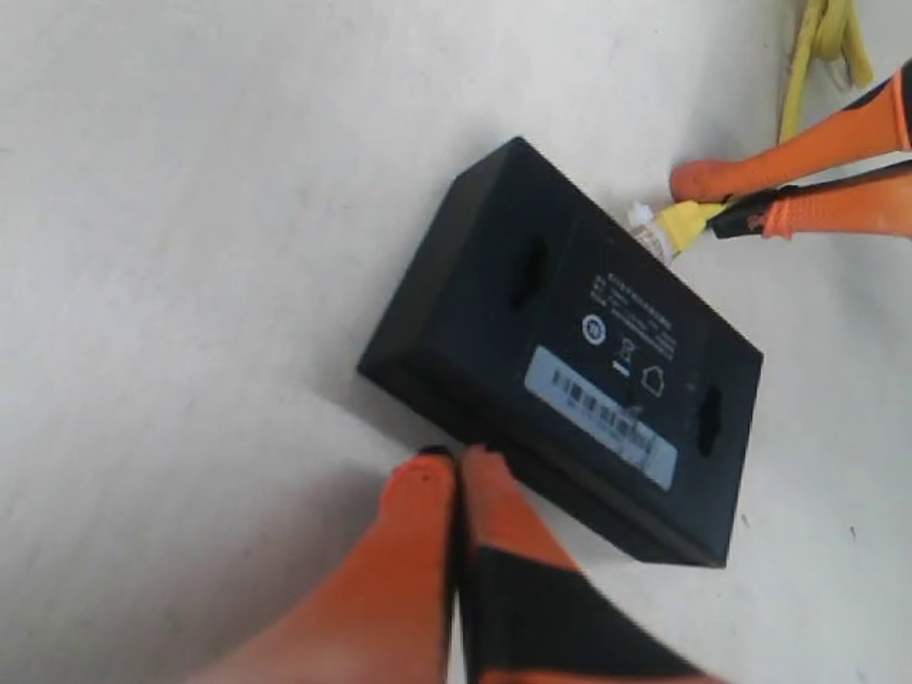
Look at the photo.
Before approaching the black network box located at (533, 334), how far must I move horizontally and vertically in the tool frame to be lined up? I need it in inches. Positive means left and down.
(-0.5, -0.9)
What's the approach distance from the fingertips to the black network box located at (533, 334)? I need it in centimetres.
1.5
